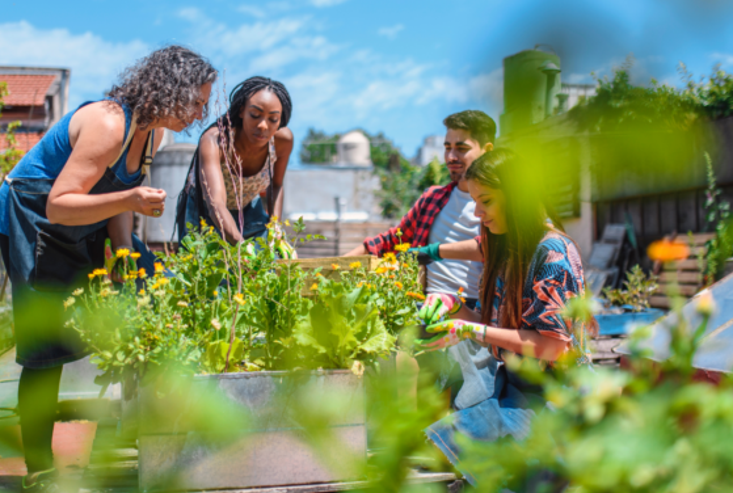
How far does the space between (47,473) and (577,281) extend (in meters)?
1.55

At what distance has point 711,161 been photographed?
6.27 m

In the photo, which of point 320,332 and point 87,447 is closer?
point 320,332

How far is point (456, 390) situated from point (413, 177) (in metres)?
21.2

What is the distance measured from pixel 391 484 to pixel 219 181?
211 centimetres

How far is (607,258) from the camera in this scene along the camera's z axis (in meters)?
7.62

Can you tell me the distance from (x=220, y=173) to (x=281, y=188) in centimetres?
51

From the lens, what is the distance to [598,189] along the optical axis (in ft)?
25.5

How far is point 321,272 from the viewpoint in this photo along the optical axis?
1.73 metres

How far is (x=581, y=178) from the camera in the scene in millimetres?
736

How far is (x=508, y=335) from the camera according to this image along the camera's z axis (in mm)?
1697

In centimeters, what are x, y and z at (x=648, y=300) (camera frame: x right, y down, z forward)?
(266, 51, 562)

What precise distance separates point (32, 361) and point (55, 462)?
69 cm

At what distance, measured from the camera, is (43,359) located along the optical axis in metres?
1.80

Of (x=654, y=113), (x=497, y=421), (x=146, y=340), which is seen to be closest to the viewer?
(x=654, y=113)

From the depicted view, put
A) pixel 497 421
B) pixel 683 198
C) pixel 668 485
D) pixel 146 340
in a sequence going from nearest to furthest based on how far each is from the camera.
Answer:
pixel 668 485 < pixel 146 340 < pixel 497 421 < pixel 683 198

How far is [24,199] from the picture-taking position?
5.98 ft

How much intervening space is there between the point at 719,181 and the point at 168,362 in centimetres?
660

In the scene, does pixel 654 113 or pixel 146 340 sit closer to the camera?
pixel 654 113

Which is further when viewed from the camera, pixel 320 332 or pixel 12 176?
pixel 12 176

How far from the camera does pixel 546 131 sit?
489 millimetres

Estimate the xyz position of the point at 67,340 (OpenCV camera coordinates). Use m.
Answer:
(-0.90, 0.28, 1.82)

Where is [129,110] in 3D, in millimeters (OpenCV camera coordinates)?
(-711, -407, 1800)
